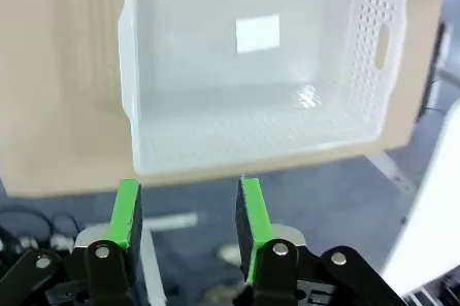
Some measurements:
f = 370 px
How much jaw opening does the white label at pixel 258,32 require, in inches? 1.4 inches
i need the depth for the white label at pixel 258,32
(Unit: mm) 389 millimeters
